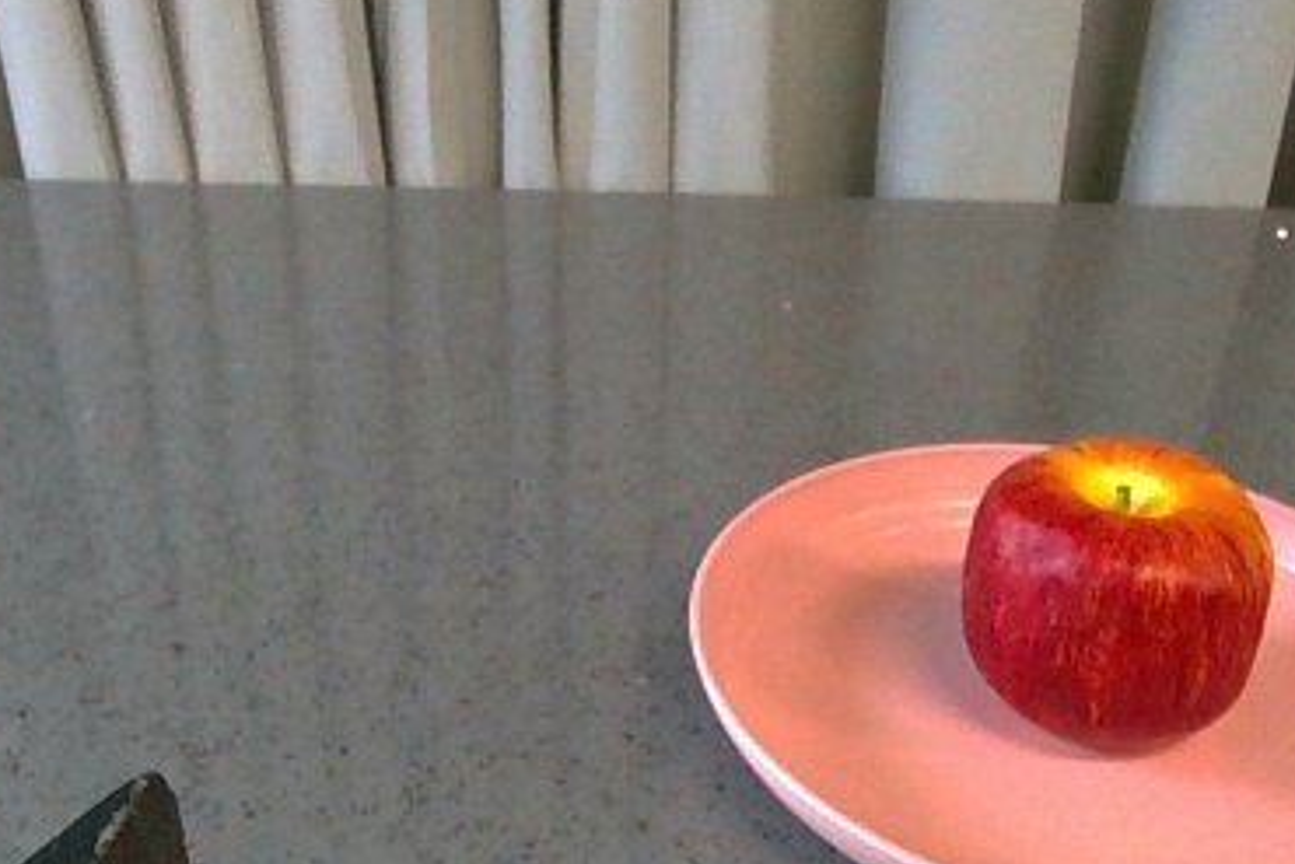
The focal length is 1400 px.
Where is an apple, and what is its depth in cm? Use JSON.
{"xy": [1114, 592], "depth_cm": 30.1}
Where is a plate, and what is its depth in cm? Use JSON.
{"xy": [908, 722], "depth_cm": 34.9}
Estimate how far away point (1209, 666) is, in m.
0.307
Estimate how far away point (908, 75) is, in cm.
71.8
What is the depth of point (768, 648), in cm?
36.1
